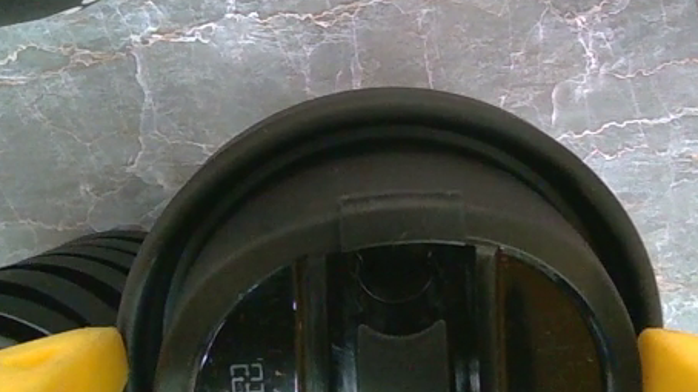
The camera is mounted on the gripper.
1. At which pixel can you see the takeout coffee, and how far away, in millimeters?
[395, 214], 76 mm
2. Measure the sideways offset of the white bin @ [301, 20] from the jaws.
white bin not found
